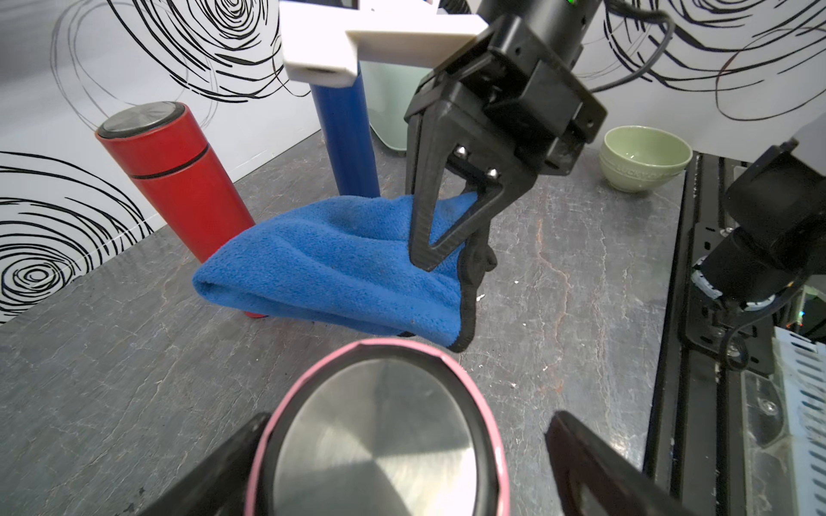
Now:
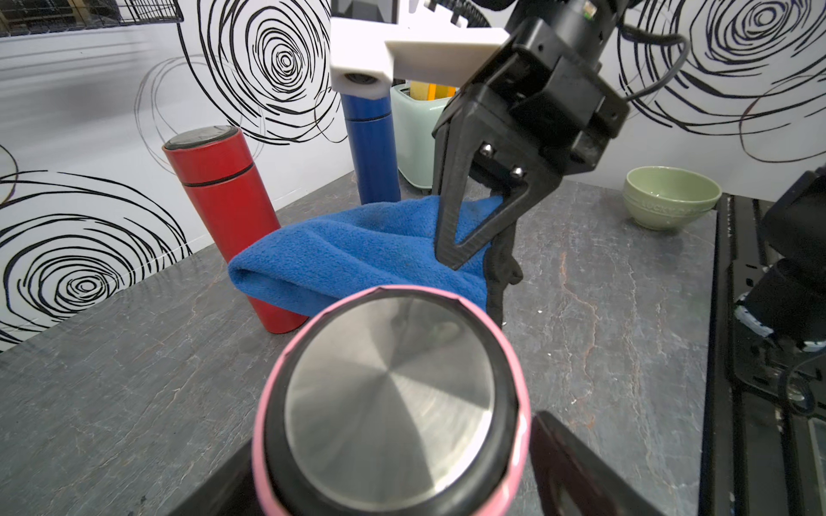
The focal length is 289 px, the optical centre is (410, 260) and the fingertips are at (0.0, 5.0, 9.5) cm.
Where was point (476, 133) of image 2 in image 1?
[450, 135]
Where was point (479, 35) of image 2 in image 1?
[451, 24]
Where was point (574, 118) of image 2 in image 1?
[549, 126]
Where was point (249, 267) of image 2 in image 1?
[215, 281]
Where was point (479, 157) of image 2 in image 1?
[453, 157]
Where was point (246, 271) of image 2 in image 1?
[212, 284]
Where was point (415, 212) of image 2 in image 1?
[388, 214]
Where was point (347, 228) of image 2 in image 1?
[318, 232]
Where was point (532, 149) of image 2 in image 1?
[508, 150]
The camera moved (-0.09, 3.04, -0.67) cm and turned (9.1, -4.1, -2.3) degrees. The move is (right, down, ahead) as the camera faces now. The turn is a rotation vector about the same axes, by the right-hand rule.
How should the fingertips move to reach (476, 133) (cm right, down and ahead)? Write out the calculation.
Match in image 1: (450, 135)
Lens distortion: small
With the camera's turn undone = (450, 135) rotated by (-9.1, 4.1, 2.3) degrees = (473, 187)
Disparity in y = 187 - 133 = 54 px
Pixels from centre = 187 - 260 = -73 px
Depth = (focal length * move down - pixels from centre * move ahead) / disparity = (289 * 3.04 - (-73) * (-0.67)) / 54 = (878.56 - 48.91) / 54 = 829.65 / 54 = 15.4 cm
Right of the camera: about 3.5 cm
Down from the camera: about -6.4 cm
From the fingertips = (right, down, depth) - fingertips = (3.5, -6.4, 15.4) - (0.0, 5.0, 9.5) = (3.5, -11.4, 5.9) cm
Between the fingers? no
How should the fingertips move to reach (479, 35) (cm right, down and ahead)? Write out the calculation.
Match in image 1: (451, 24)
Lens distortion: small
With the camera's turn undone = (451, 24) rotated by (-9.1, 4.1, 2.3) degrees = (475, 92)
Disparity in y = 92 - 35 = 57 px
Pixels from centre = 92 - 260 = -168 px
Depth = (focal length * move down - pixels from centre * move ahead) / disparity = (289 * 3.04 - (-168) * (-0.67)) / 57 = (878.56 - 112.56) / 57 = 766 / 57 = 13.4 cm
Right of the camera: about 3.2 cm
Down from the camera: about -9.8 cm
From the fingertips = (right, down, depth) - fingertips = (3.2, -9.8, 13.4) - (0.0, 5.0, 9.5) = (3.2, -14.8, 3.9) cm
Between the fingers? no
